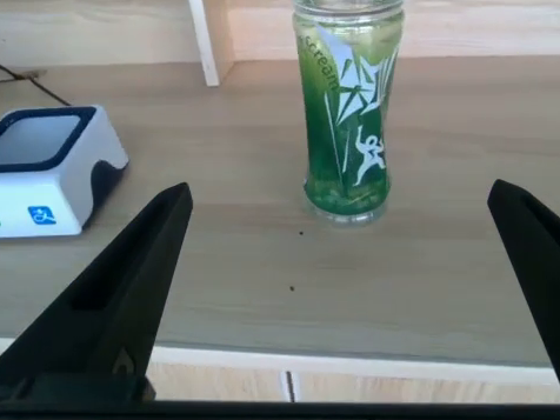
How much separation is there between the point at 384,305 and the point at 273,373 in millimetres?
81

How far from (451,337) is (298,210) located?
0.516 ft

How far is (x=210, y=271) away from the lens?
0.285 m

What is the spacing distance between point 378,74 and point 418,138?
19.9 centimetres

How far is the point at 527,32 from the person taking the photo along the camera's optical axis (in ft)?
1.667

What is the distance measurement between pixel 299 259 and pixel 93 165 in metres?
0.207

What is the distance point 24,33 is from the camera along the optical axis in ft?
2.239

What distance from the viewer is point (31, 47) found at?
699mm

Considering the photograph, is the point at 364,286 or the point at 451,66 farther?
the point at 451,66

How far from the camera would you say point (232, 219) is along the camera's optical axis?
32.7 centimetres

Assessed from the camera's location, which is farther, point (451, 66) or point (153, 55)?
point (153, 55)

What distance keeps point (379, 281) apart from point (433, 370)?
0.218ft

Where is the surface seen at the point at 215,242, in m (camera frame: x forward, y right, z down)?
(0.306, -0.050, 0.026)

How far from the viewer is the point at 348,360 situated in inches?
8.53

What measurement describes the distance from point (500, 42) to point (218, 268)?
0.520 meters

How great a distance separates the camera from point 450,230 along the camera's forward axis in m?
0.286

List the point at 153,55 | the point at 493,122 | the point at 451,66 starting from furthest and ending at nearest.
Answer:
the point at 153,55 → the point at 451,66 → the point at 493,122

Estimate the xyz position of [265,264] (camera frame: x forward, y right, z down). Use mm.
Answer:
(283, -10, 40)

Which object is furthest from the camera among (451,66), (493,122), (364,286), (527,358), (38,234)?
(451,66)

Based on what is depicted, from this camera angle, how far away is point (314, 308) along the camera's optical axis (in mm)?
248

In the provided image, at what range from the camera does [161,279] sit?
10.0 centimetres

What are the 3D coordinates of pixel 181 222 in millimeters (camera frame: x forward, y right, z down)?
(116, -29, 4)

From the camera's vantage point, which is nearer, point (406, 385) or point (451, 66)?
point (406, 385)
